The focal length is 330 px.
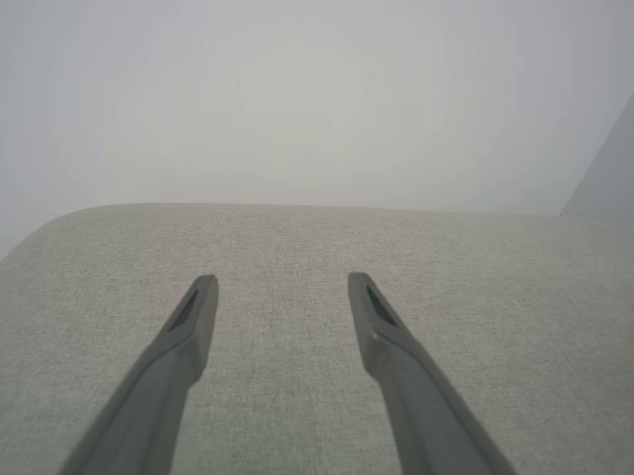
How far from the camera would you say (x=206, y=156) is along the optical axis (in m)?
0.54

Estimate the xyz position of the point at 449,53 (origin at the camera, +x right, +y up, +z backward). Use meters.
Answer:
(0.202, 0.283, -0.510)

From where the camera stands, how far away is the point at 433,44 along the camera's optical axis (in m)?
0.50

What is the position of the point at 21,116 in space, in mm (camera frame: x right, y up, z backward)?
(-466, 191, -456)

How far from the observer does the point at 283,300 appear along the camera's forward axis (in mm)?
261

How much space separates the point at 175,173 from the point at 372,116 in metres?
0.35

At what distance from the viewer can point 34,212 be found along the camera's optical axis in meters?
0.55

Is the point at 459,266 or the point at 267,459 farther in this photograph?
the point at 459,266

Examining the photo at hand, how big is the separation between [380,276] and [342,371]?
0.10 metres

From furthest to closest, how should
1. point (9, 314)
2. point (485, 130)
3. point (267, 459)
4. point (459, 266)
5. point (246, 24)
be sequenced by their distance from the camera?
1. point (485, 130)
2. point (246, 24)
3. point (459, 266)
4. point (9, 314)
5. point (267, 459)

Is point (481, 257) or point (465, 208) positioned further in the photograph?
point (465, 208)

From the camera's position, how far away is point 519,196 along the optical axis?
2.244ft

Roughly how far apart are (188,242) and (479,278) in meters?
0.28

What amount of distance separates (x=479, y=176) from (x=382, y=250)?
415mm

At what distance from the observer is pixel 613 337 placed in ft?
0.88

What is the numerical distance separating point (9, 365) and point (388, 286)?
28.3cm

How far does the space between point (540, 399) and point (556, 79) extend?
1.852 feet

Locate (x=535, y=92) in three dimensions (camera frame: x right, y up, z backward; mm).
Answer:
(365, 244, -568)

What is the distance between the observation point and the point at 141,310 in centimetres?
24.2

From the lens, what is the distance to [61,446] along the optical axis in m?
0.16

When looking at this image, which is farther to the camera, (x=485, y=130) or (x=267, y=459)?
(x=485, y=130)

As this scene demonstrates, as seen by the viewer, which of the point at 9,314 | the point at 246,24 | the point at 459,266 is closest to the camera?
the point at 9,314

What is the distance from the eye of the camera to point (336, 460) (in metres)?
0.18
